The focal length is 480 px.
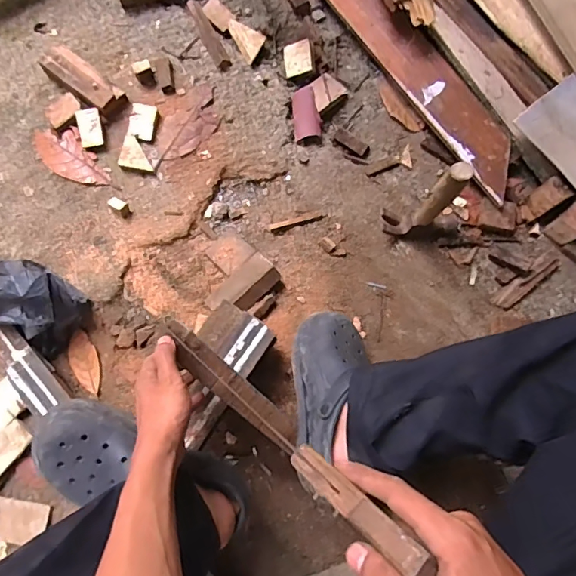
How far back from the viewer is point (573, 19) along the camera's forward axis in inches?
29.64

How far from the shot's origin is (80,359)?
745mm

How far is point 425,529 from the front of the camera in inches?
11.38

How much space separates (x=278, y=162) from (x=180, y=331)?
39.9 centimetres

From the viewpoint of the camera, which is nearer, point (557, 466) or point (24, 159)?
point (557, 466)

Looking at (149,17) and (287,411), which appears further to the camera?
(149,17)

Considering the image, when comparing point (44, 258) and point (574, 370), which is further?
point (44, 258)

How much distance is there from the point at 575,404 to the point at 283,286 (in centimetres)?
46.0

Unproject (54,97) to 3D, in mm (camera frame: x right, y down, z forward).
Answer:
(-409, -333, 824)

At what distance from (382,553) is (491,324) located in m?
0.55

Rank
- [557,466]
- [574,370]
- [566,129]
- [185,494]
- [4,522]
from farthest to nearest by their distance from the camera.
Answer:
[566,129] → [4,522] → [185,494] → [574,370] → [557,466]

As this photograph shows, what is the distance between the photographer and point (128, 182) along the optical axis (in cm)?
79.8

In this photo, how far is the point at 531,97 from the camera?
784 millimetres

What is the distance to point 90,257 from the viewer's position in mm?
772

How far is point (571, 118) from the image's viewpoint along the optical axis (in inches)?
30.15

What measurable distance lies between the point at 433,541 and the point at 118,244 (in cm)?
65.6

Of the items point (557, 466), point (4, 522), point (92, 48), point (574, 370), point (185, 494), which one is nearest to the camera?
point (557, 466)

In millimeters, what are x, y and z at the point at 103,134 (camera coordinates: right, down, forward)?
(-311, -257, 791)

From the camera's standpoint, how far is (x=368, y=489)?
0.32m

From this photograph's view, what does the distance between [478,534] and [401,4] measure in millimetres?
766

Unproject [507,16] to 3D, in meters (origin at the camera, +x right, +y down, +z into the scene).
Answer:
(0.356, -0.441, 0.797)

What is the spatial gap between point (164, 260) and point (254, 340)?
24.1 cm

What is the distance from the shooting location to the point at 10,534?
690 mm
